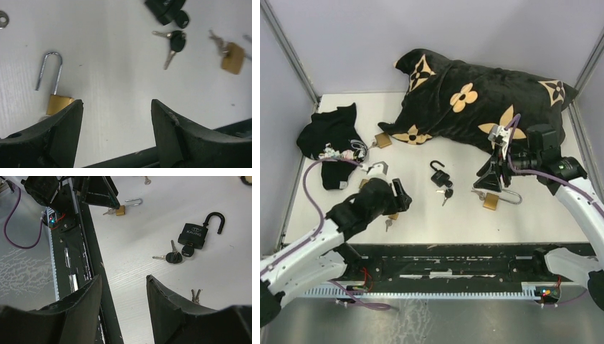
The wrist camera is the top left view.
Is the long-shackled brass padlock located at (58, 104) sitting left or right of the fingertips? left
